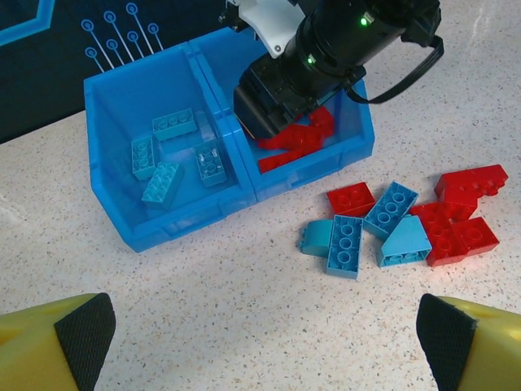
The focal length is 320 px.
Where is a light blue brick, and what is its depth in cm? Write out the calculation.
Location: (176, 124)
Edges: (153, 131), (193, 119)
Span in pixels = √((193 - 153)² + (131 - 119)²) = 42 px
Actual span ≈ 6.4 cm
Distance from the camera = focal length · actual span / span in pixels = 320 · 6.4 / 42 = 48.8 cm
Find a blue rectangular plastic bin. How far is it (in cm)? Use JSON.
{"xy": [225, 52], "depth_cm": 45.6}
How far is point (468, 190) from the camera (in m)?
0.340
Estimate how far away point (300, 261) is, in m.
0.355
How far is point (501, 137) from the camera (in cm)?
40.4
